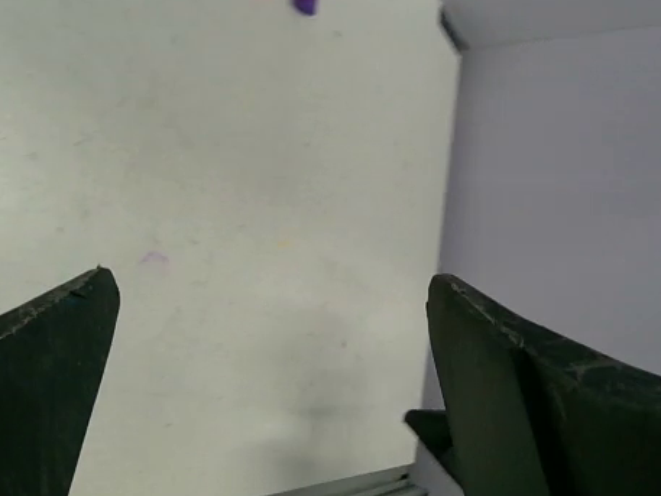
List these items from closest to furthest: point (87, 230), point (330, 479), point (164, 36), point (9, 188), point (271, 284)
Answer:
point (9, 188) < point (87, 230) < point (164, 36) < point (271, 284) < point (330, 479)

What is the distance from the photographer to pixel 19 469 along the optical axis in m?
0.10

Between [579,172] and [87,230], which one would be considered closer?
[87,230]

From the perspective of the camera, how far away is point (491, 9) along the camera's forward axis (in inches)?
34.99

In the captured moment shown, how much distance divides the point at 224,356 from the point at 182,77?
232 mm

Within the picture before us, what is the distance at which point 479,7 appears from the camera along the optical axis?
0.89m

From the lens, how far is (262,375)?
53.1 centimetres

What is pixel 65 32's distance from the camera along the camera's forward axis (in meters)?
0.33

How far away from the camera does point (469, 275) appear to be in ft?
3.04

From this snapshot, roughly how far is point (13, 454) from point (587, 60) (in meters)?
0.99

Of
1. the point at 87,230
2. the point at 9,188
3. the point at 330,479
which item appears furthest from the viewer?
the point at 330,479

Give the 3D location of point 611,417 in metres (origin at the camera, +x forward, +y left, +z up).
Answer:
(0.067, -0.032, -0.019)

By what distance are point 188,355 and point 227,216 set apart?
0.387 feet

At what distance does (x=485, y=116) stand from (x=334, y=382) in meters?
0.55

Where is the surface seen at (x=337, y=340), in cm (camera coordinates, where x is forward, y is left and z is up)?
(65.2, -0.7, -10.4)

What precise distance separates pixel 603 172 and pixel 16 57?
810mm

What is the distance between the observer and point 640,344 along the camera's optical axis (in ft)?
2.64

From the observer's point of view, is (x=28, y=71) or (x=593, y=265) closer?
(x=28, y=71)

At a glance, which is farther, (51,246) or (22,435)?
(51,246)

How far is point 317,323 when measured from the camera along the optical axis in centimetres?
61.2

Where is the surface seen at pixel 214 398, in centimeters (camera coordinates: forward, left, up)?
(47.5, 9.7, -12.5)

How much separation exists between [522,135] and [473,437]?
2.927 feet

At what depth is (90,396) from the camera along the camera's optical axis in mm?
132
